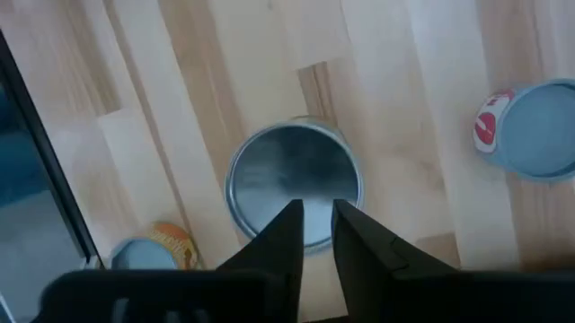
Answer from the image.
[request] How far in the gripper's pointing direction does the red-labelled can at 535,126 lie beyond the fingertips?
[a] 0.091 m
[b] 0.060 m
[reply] [a] 0.091 m
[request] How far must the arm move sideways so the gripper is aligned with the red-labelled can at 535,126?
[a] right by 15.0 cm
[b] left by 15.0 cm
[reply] [a] right by 15.0 cm
